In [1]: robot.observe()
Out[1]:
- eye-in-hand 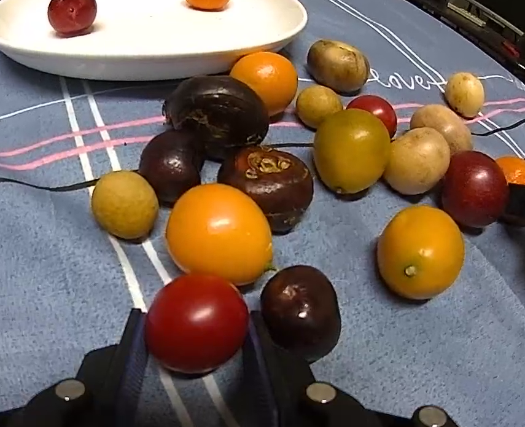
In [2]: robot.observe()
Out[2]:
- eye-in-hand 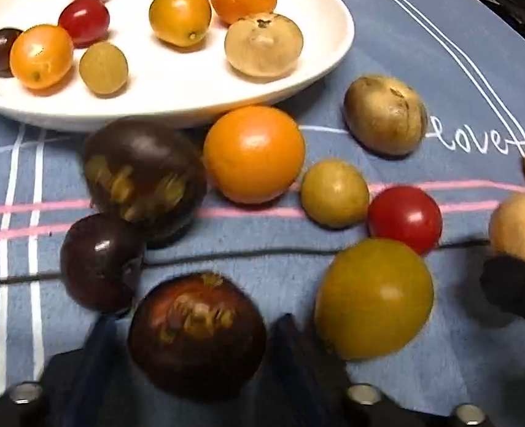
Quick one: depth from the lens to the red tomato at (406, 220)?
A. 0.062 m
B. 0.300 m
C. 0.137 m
C
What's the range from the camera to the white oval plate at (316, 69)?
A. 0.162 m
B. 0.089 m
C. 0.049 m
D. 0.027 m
A
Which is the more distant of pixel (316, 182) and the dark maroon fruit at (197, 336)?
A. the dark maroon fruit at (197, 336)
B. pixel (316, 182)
B
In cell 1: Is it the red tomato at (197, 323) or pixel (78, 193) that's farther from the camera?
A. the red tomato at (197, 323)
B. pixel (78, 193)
B
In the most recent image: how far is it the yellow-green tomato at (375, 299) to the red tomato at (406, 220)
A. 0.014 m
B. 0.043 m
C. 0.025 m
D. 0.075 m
B
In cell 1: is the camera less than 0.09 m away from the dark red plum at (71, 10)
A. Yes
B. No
B
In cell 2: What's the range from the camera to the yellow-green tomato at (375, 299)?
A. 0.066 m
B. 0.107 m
B
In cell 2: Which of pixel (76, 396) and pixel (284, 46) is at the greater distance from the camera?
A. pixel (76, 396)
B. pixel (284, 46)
B
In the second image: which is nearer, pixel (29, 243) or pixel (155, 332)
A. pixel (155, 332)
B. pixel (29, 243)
A
